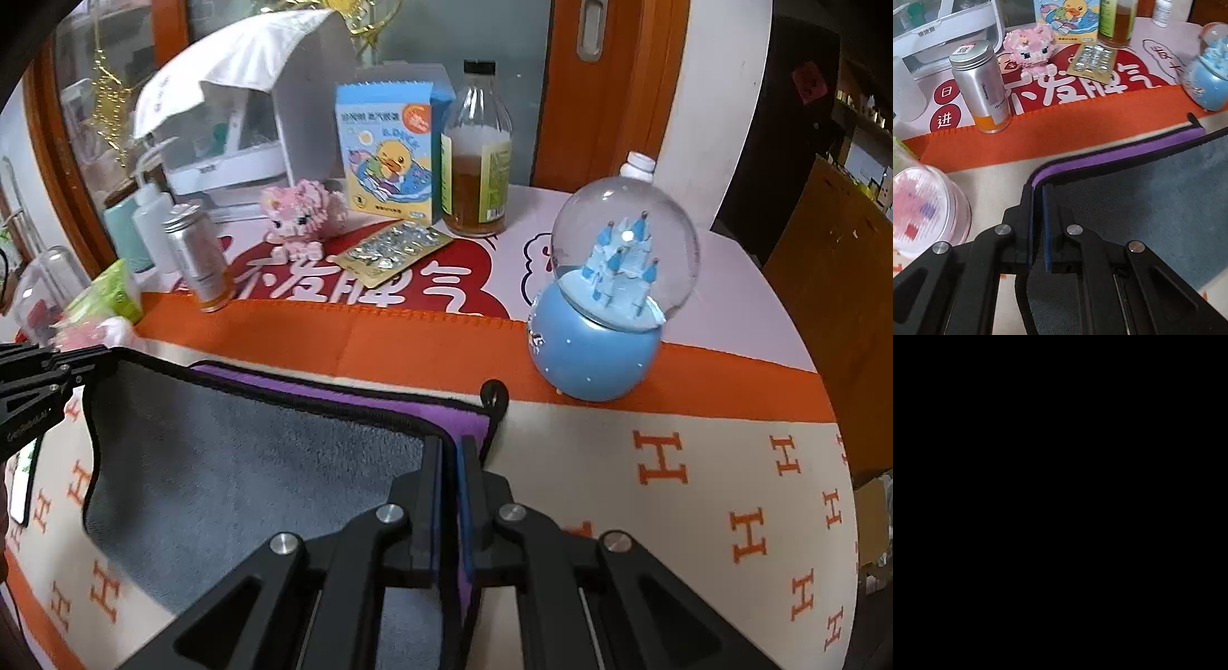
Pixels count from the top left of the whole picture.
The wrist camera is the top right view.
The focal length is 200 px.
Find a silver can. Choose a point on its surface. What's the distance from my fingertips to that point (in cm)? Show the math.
Where the fingertips would meet: at (1033, 192), depth ~ 13.1 cm
Silver can: at (983, 85), depth ~ 20.3 cm
Forward = object depth - fingertip depth = 20.3 - 13.1 = 7.2 cm
Right of the fingertips ~ -5.4 cm
Down from the fingertips ~ -9.3 cm
Straight-line distance = sqrt(forward**2 + right**2 + down**2) = sqrt(7.2**2 + (-5.4)**2 + (-9.3)**2) = 12.9 cm
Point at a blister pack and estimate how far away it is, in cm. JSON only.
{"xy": [1092, 63], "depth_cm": 31.8}
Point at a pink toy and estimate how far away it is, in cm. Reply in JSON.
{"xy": [1031, 47], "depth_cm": 26.9}
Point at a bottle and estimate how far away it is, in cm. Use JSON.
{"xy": [1119, 5], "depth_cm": 27.2}
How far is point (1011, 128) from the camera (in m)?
0.265
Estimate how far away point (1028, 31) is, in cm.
26.3
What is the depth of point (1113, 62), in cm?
32.0
